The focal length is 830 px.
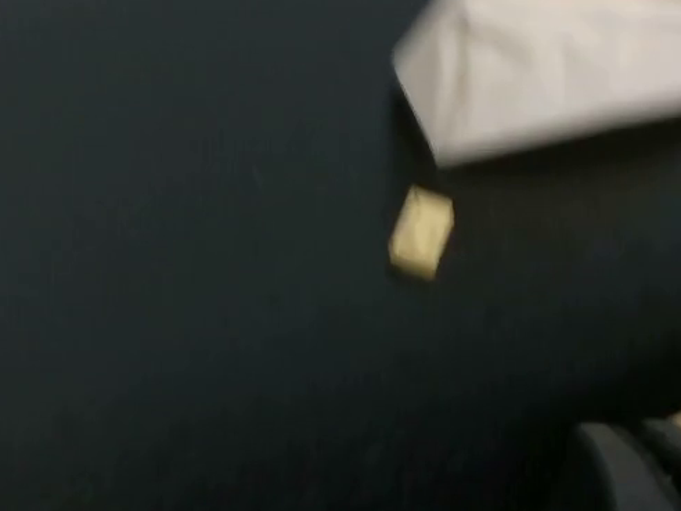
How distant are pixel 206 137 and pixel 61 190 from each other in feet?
0.26

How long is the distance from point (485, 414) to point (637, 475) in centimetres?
26.9

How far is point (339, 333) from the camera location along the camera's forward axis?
378 millimetres

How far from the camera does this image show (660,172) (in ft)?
1.42

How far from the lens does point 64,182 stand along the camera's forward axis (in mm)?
414

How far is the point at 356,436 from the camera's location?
1.156 feet

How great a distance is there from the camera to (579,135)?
44.4cm

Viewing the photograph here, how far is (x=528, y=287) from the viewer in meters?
0.39

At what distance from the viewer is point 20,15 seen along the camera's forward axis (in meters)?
0.47

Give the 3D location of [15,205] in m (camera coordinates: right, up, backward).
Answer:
(-0.159, 0.024, -0.405)

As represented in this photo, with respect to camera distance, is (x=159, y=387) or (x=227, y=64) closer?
(x=159, y=387)

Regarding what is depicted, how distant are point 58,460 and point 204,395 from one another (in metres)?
0.07

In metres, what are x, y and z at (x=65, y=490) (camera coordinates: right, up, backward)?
(-0.113, -0.097, -0.338)

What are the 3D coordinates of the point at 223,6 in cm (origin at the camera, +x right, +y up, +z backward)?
(-6.8, 14.5, -48.8)

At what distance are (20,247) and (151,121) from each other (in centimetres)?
9.6

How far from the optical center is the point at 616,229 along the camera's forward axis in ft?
1.35

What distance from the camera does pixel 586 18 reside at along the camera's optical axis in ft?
1.41

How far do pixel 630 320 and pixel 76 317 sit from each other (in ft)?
0.82

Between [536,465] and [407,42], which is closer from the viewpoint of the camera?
[536,465]

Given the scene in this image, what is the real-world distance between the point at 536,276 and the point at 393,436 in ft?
0.34

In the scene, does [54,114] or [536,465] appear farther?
[54,114]
